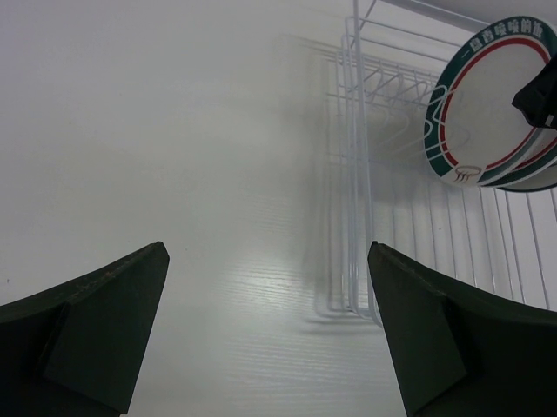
- the point at (x=367, y=288) further from lens than the point at (x=91, y=243)
Reply YES or NO.
- YES
- the point at (x=124, y=378) further from lens than the point at (x=290, y=185)
Reply YES or NO.
- NO
- the point at (x=147, y=39) further from lens than the point at (x=409, y=340)
Reply YES or NO.
- YES
